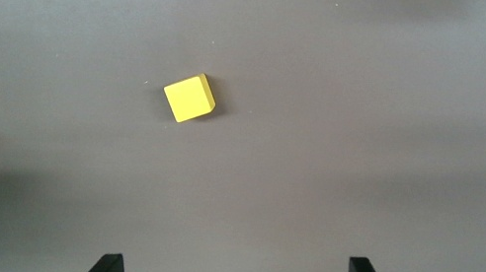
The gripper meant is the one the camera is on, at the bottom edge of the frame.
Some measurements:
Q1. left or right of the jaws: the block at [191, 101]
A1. Left.

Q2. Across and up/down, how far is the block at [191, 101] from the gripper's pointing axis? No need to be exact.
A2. 3 in to the left and 2 in up.

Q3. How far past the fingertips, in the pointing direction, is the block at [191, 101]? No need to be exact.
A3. Approx. 13 in.

